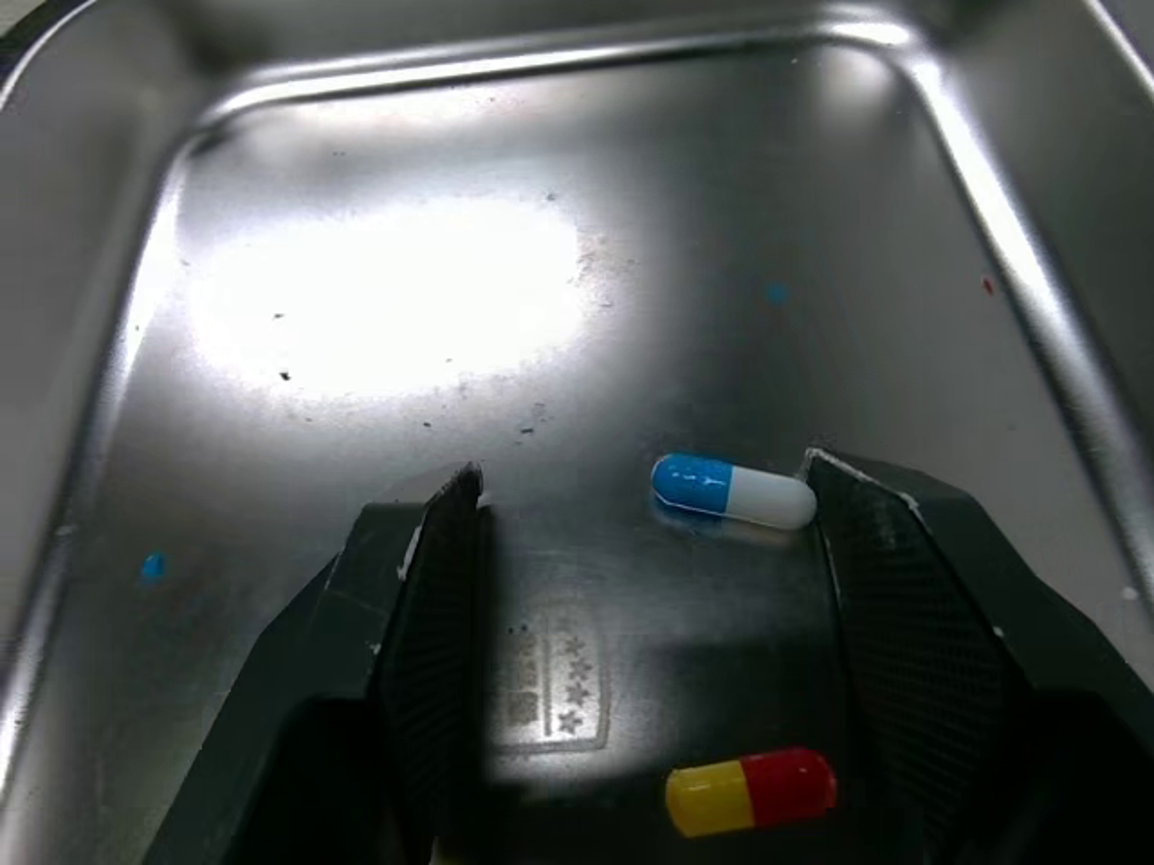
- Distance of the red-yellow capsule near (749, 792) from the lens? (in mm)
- 81 mm.
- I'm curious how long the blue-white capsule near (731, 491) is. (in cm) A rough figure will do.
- 2 cm.
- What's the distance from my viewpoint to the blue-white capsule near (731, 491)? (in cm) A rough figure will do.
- 10 cm.
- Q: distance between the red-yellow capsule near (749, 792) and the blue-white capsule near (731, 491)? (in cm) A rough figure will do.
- 4 cm.
